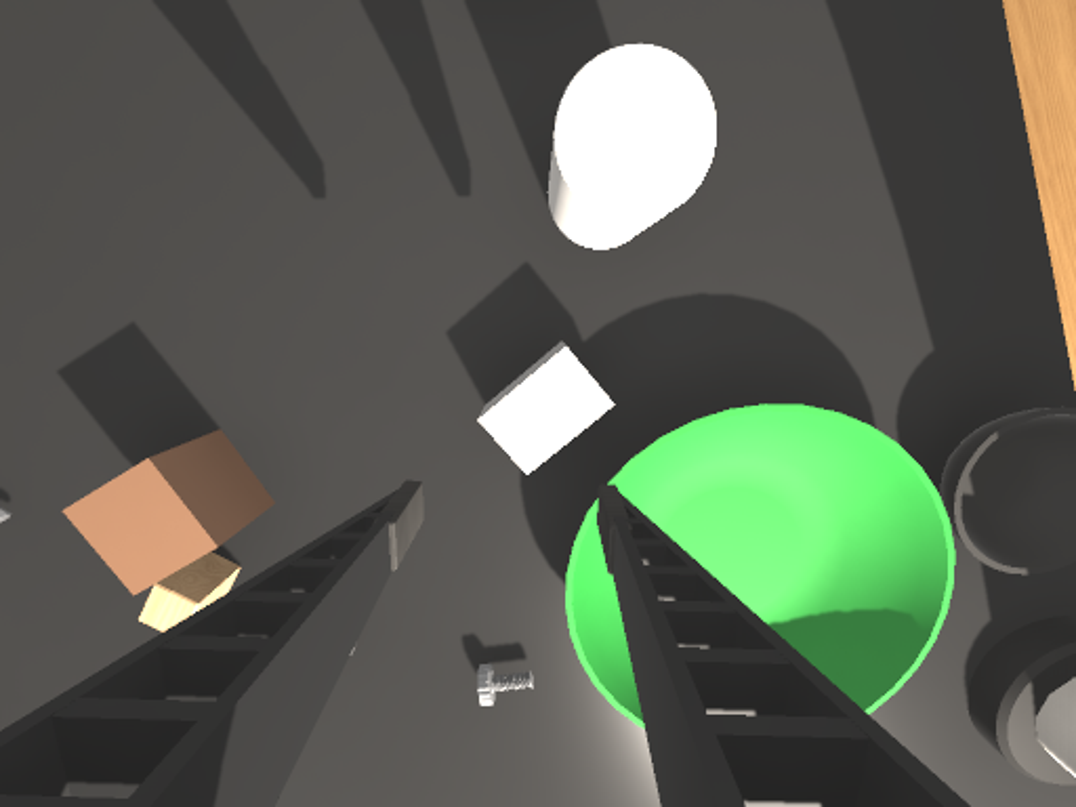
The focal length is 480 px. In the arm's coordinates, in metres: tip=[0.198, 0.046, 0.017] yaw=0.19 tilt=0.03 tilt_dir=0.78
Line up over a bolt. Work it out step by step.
Bolt: pixel (499, 684)
Where the gripper would land: (517, 444)
Gap right in the picture ≈ -0.010 m
Gap up in the picture ≈ -0.136 m
Picture right, in the arm's axes = (cos(yaw), sin(yaw)) = (cos(0.19), sin(0.19)) = (0.982, 0.189)
Picture up, in the arm's axes = (-sin(yaw), cos(yaw)) = (-0.189, 0.982)
Move = gap right × picture right + gap up × picture up = -0.010 × (0.982, 0.189) + (-0.136) × (-0.189, 0.982) = (0.016, -0.135) m
New position = tip + move = (0.198, 0.046) + (0.016, -0.135) = (0.214, -0.089) m
Distance to move = √(0.016² + (-0.135)²) = 0.136 m
Already lined up (within 0.02 m)? 0.136 ≥ 0.02, so no
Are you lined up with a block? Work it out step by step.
Block: pixel (545, 408)
Where the gripper would land: (517, 444)
Gap right in the picture ≈ 0.011 m
Gap up in the picture ≈ 0.016 m
Picture right, in the arm's axes = (cos(yaw), sin(yaw)) = (cos(0.19), sin(0.19)) = (0.982, 0.189)
Picture up, in the arm's axes = (-sin(yaw), cos(yaw)) = (-0.189, 0.982)
Move = gap right × picture right + gap up × picture up = 0.011 × (0.982, 0.189) + 0.016 × (-0.189, 0.982) = (0.008, 0.018) m
New position = tip + move = (0.198, 0.046) + (0.008, 0.018) = (0.206, 0.064) m
Distance to move = √(0.008² + 0.018²) = 0.01970 m
Lined up (within 0.02 m)? 0.01970 < 0.02, so yes
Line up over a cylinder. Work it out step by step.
Cylinder: pixel (629, 143)
Where the gripper would land: (517, 444)
Gap right in the picture ≈ 0.033 m
Gap up in the picture ≈ 0.105 m
Picture right, in the arm's axes = (cos(yaw), sin(yaw)) = (cos(0.19), sin(0.19)) = (0.982, 0.189)
Picture up, in the arm's axes = (-sin(yaw), cos(yaw)) = (-0.189, 0.982)
Move = gap right × picture right + gap up × picture up = 0.033 × (0.982, 0.189) + 0.105 × (-0.189, 0.982) = (0.013, 0.109) m
New position = tip + move = (0.198, 0.046) + (0.013, 0.109) = (0.211, 0.155) m
Distance to move = √(0.013² + 0.109²) = 0.110 m
Already lined up (within 0.02 m)? 0.110 ≥ 0.02, so no
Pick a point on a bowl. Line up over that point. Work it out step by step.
Bowl: pixel (784, 545)
Where the gripper would land: (517, 444)
Gap right in the picture ≈ 0.135 m
Gap up in the picture ≈ -0.060 m
Picture right, in the arm's axes = (cos(yaw), sin(yaw)) = (cos(0.19), sin(0.19)) = (0.982, 0.189)
Picture up, in the arm's axes = (-sin(yaw), cos(yaw)) = (-0.189, 0.982)
Move = gap right × picture right + gap up × picture up = 0.135 × (0.982, 0.189) + (-0.060) × (-0.189, 0.982) = (0.144, -0.033) m
New position = tip + move = (0.198, 0.046) + (0.144, -0.033) = (0.342, 0.013) m
Distance to move = √(0.144² + (-0.033)²) = 0.148 m
Already lined up (within 0.02 m)? 0.148 ≥ 0.02, so no
